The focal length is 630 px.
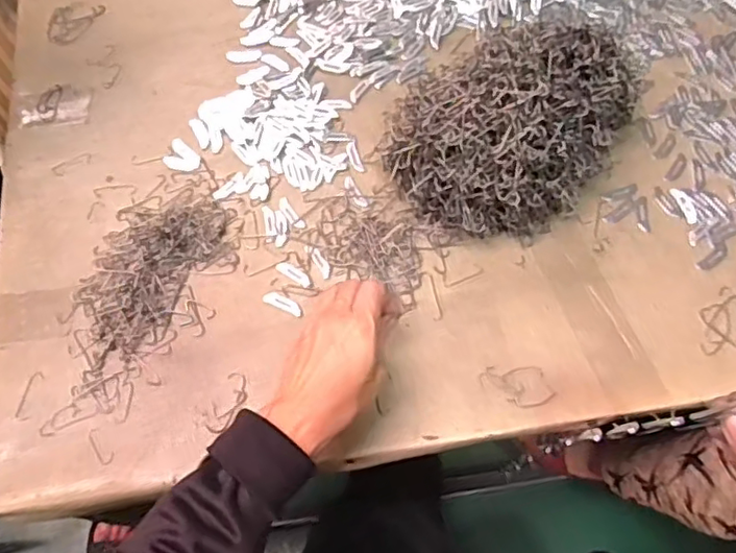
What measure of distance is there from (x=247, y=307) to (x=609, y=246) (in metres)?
0.323

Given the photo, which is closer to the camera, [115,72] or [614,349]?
[614,349]

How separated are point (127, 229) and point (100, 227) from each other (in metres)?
0.028

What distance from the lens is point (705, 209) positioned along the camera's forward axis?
1.915 ft

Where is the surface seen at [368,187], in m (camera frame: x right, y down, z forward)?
(0.000, -0.084, 0.594)

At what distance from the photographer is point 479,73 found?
0.498 metres

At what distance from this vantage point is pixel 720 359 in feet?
1.737

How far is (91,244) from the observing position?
0.565m

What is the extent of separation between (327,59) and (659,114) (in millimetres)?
333

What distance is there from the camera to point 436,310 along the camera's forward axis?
1.785 feet

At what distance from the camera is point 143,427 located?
0.499 metres

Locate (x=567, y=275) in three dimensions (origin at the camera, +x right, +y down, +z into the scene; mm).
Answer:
(172, -1, 560)

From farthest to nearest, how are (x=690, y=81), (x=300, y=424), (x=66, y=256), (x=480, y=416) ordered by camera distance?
1. (x=690, y=81)
2. (x=66, y=256)
3. (x=480, y=416)
4. (x=300, y=424)

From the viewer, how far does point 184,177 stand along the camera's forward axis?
0.597m

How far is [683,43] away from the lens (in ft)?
2.190

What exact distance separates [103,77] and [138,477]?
1.384 ft

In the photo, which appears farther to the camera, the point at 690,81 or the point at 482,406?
the point at 690,81

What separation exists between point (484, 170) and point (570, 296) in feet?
0.449

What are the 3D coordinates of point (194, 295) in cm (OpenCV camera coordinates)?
(-15.3, 1.7, 54.3)

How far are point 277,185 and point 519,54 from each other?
9.50 inches

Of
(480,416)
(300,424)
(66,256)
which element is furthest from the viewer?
(66,256)

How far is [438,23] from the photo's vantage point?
0.676m

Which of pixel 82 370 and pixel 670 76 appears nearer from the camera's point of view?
pixel 82 370
